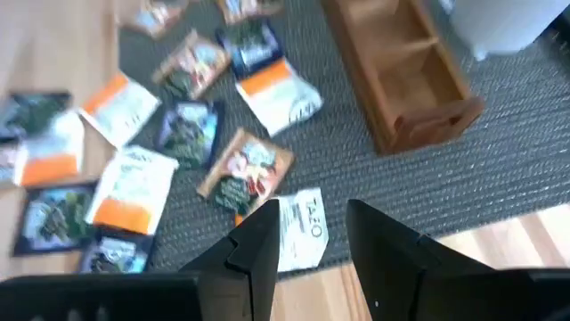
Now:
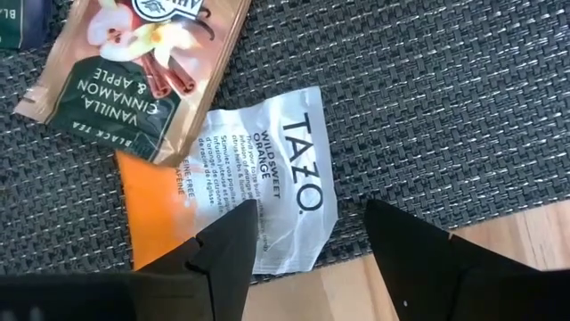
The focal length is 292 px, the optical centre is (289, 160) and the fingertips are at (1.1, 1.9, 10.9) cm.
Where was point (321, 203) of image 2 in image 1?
[321, 234]
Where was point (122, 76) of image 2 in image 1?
[238, 183]
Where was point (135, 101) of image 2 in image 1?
[242, 193]
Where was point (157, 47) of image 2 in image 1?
[253, 174]
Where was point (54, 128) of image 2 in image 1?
[211, 201]
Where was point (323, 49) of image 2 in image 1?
[323, 176]
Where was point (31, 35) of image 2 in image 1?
[204, 163]
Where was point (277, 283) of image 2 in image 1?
[300, 278]
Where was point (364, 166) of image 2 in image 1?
[340, 224]
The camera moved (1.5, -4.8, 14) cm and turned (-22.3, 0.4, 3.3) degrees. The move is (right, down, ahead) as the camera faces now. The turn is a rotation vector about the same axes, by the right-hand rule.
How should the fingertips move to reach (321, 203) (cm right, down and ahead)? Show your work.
Match in image 1: (321, 234)
Lens distortion: small
Corrected for the turn = (321, 234) rotated by (22.3, -0.4, -3.3) degrees = (319, 117)
Disparity in y = 117 - 203 = -86 px
Pixels from centre = 117 - 160 = -43 px
Depth = (focal length × move down - pixels from centre × move ahead) / disparity = (292 × (-4.8) - (-43) × 14) / (-86) = (-1401.6 - (-602)) / (-86) = -799.6 / (-86) = 9.3 cm
Right of the camera = (x - centre x) × depth / focal length = (321 - 289) × 9.3 / 292 = 1.0 cm
Down from the camera = (y - centre y) × depth / focal length = (203 - 160) × 9.3 / 292 = 1.4 cm
Offset = (right, down, depth) - fingertips = (1.0, 1.4, 9.3) - (1.1, 1.9, 10.9) = (-0.1, -0.5, -1.6) cm
If I closed now, would that point be between the fingertips? maybe
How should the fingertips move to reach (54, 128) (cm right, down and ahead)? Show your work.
Match in image 1: (211, 201)
Lens distortion: small
Corrected for the turn = (211, 201) rotated by (22.3, -0.4, -3.3) degrees = (206, 90)
Disparity in x = 206 - 54 = 152 px
Pixels from centre = 206 - 289 = -83 px
Depth = (focal length × move right - pixels from centre × move ahead) / disparity = (292 × 1.5 - (-83) × 14) / 152 = (438 - (-1162)) / 152 = 1600 / 152 = 10.5 cm
Right of the camera ≈ -8.6 cm
Down from the camera ≈ -1.2 cm
Offset = (right, down, depth) - fingertips = (-8.6, -1.2, 10.5) - (1.1, 1.9, 10.9) = (-9.7, -3.1, -0.4) cm
If I closed now, would that point be between the fingertips? no
